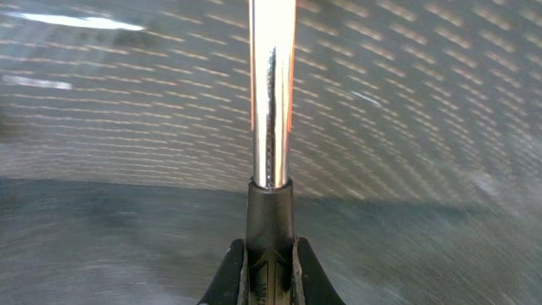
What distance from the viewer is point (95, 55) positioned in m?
0.190

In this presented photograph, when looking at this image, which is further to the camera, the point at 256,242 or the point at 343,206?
the point at 343,206

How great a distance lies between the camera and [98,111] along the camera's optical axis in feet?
0.774

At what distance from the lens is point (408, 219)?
34.7 cm

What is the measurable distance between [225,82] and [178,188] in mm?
193

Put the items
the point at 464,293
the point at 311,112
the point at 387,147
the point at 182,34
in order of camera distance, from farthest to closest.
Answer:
1. the point at 464,293
2. the point at 387,147
3. the point at 311,112
4. the point at 182,34

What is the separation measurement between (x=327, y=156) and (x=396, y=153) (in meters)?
0.068

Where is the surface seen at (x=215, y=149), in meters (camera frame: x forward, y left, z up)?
(0.282, 0.055, 0.003)

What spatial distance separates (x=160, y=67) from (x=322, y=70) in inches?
4.45

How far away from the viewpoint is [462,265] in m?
0.330

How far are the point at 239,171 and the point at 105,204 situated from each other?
172 millimetres

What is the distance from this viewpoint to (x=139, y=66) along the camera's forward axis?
0.640 feet

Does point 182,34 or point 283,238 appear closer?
point 283,238

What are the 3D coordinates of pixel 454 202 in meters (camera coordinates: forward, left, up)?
(0.335, -0.218, -0.060)

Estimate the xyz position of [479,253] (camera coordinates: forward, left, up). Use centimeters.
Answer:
(33.6, -24.9, -12.1)

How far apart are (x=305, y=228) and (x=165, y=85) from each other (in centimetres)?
22.4

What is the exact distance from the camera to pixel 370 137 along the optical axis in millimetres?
263

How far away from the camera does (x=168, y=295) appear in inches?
11.72

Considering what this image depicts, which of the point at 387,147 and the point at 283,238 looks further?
the point at 387,147

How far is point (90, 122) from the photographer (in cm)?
24.8

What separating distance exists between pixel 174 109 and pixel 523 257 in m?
0.425

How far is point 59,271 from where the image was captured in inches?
11.92

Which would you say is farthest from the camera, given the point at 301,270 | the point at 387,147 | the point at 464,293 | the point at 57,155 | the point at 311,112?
the point at 464,293
